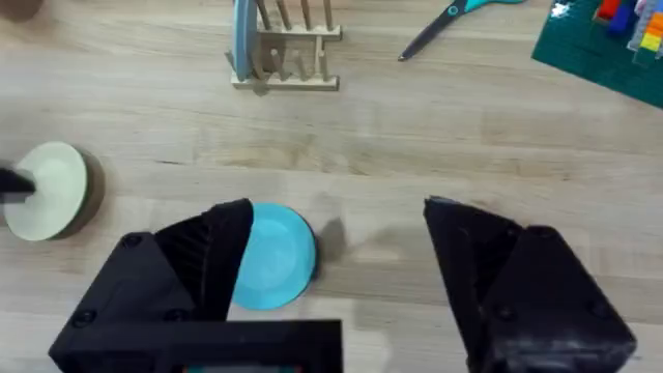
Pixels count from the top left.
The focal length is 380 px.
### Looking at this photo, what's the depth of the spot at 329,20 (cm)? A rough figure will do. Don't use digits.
forty-four centimetres

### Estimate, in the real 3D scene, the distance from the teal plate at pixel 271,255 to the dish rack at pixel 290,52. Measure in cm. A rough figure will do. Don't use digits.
twenty-five centimetres

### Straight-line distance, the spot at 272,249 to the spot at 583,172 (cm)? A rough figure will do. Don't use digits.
thirty-six centimetres

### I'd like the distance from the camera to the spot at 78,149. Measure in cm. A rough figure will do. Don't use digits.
forty-six centimetres

